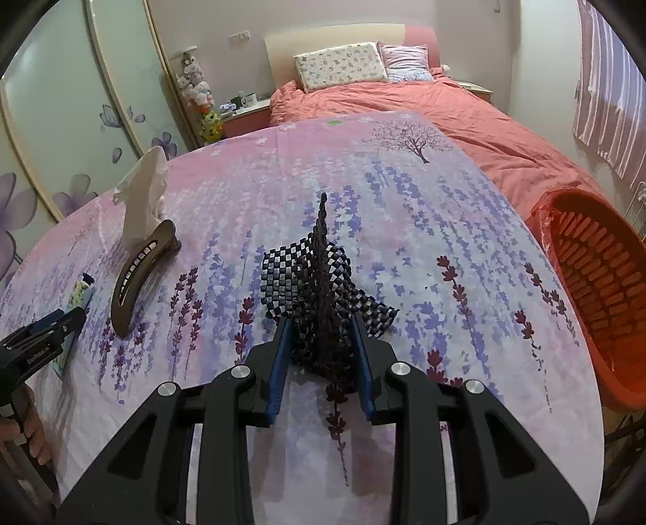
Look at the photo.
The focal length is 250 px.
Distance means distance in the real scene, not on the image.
Distance from the spot at pixel column 416, row 309 to the spot at pixel column 111, row 248?
About 33 centimetres, straight-line.
How far off is the spot at pixel column 426, row 267 from whoever took this picture?
I'd estimate 15 centimetres.
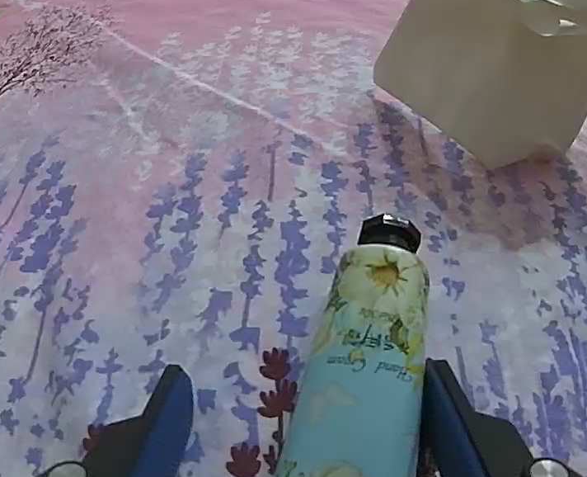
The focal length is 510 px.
Distance from the spot at pixel column 507, row 413 to the spot at pixel column 330, row 366?
About 5 centimetres, straight-line.
How far off is the spot at pixel column 330, row 366 from whoever took this picture?
I'd estimate 11 centimetres.
